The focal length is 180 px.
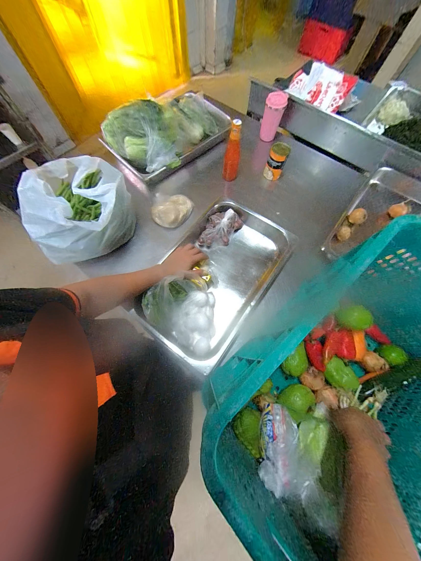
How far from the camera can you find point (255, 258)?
628mm

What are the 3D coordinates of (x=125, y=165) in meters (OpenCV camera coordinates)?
(-0.333, -0.450, 0.720)

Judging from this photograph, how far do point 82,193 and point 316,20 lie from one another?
8.628ft

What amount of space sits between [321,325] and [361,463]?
263mm

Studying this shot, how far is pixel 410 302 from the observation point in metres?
0.406

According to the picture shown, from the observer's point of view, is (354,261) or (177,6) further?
(177,6)

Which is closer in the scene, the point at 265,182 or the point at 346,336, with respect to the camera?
the point at 346,336

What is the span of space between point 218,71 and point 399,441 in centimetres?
257.0

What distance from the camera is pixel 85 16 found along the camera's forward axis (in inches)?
57.89

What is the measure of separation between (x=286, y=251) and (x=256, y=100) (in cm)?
70.4

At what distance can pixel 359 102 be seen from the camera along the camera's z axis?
2.726 feet

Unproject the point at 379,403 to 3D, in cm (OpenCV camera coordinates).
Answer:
(35.7, 26.1, 38.9)

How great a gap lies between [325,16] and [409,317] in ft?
8.667

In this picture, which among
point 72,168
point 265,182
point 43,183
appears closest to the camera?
point 43,183

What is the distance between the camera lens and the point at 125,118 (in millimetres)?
577

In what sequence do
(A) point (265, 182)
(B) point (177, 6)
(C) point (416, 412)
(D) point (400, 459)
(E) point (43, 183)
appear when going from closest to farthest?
(D) point (400, 459) → (C) point (416, 412) → (E) point (43, 183) → (A) point (265, 182) → (B) point (177, 6)

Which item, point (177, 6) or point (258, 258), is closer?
point (258, 258)

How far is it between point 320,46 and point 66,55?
7.761ft

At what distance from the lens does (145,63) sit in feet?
5.171

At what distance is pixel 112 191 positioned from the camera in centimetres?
49.2

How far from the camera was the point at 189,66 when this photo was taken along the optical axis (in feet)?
5.209

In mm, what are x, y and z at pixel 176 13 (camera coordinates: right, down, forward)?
(-224, -1748, 1198)

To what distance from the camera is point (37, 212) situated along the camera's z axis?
0.464m
